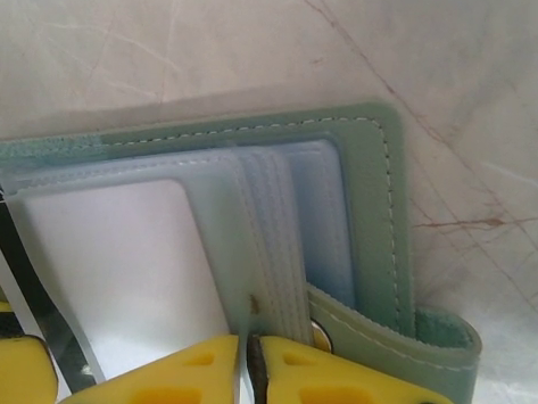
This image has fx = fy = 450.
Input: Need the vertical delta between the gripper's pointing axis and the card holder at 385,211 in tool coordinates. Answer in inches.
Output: up: 1.4
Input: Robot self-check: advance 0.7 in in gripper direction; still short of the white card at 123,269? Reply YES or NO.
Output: NO
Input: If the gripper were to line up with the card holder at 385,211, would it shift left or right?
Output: right
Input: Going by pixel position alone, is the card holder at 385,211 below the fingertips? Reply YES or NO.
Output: NO
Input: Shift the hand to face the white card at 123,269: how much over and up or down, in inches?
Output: left: 1.0, up: 0.7
